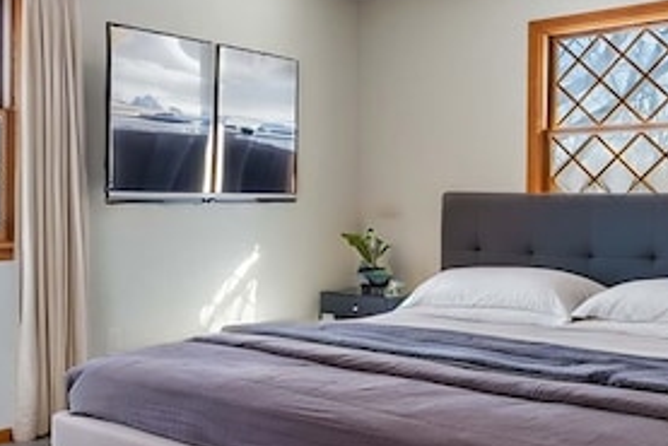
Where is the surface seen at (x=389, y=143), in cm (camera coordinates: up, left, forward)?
(57, -38, 575)

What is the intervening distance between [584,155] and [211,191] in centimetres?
226

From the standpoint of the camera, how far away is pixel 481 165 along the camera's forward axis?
5.27 metres

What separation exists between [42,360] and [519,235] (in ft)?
9.26

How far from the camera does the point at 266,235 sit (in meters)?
5.22

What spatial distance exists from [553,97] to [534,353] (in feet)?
7.93

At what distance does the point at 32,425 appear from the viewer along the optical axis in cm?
382

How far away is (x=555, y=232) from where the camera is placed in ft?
15.7

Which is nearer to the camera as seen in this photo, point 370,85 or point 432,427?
point 432,427

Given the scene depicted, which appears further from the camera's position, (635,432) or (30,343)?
(30,343)

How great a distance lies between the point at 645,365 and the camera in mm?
2907

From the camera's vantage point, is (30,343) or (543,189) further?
(543,189)

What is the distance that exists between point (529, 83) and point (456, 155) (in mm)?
658

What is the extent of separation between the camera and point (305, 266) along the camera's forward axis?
555cm

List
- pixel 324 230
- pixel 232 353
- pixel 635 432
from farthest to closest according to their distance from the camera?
1. pixel 324 230
2. pixel 232 353
3. pixel 635 432

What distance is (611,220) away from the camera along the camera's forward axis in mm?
4606

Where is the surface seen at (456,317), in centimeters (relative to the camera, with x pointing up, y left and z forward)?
(-48, -61, 419)

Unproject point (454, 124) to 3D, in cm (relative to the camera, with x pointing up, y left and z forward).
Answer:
(66, -78, 539)

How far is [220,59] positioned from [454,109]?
1.64m

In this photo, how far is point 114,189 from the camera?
4091 mm

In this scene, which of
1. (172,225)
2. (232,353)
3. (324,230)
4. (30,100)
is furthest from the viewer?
(324,230)

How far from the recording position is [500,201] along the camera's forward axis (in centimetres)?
501

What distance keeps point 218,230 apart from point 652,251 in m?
2.44
